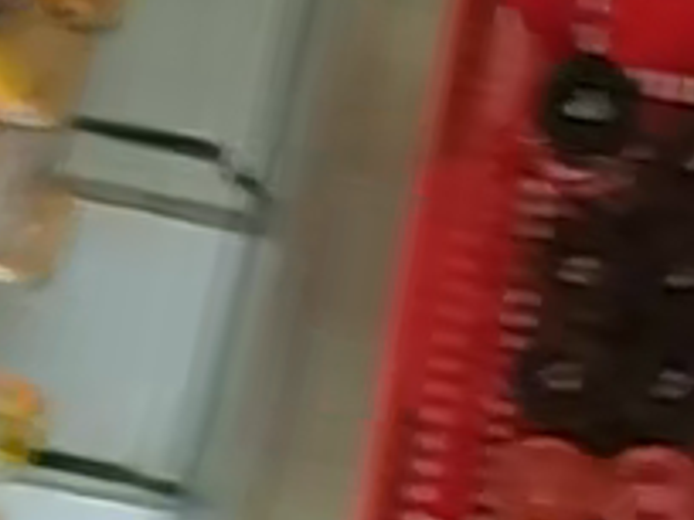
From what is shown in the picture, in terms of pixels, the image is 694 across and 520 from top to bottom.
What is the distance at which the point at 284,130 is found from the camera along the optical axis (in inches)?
62.67

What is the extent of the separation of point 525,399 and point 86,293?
41.0cm

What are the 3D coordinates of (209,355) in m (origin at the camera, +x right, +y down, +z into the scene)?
(-0.105, 0.074, 1.538)

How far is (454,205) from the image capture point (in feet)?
3.826

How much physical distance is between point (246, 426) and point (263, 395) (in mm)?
27

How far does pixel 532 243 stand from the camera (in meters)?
1.274

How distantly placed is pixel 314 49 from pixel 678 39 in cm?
44.5

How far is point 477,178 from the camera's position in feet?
3.869

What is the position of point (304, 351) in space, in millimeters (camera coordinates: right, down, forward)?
(-33, 73, 1577)

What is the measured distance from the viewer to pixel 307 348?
5.175ft

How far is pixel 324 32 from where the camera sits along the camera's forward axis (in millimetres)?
1631

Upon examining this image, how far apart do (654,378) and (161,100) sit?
51.0cm

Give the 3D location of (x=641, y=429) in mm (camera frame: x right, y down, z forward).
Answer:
(181, 105, 1198)

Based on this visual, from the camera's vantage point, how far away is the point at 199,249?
5.071 ft

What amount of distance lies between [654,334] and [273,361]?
0.431 m

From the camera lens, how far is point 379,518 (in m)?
1.080

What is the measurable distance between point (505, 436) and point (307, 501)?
1.128 ft

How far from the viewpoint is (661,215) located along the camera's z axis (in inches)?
48.83
